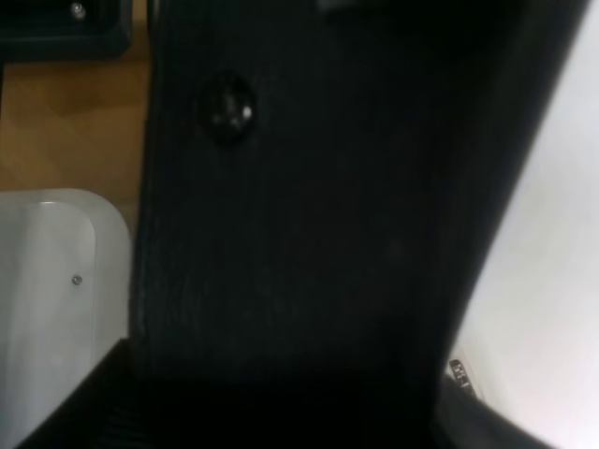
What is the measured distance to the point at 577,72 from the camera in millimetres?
385

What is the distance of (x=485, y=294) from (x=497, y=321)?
0.69 inches

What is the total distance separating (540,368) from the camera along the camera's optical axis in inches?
13.40

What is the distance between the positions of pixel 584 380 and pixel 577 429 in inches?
1.12

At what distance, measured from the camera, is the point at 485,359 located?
344mm

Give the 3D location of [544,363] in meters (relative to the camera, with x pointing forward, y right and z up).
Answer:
(0.341, 0.141, -0.075)

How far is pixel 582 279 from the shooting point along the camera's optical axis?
0.352m

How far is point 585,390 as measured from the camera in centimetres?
33.6

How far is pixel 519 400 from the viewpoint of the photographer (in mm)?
337

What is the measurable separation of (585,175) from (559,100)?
2.09 inches

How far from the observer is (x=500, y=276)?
356 mm

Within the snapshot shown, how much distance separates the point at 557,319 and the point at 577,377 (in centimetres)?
3.5

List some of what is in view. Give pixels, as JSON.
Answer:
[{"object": "case", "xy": [309, 234]}]

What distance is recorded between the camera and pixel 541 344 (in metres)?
0.344

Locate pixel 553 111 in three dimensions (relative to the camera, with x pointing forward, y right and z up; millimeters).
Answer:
(379, 163, 82)
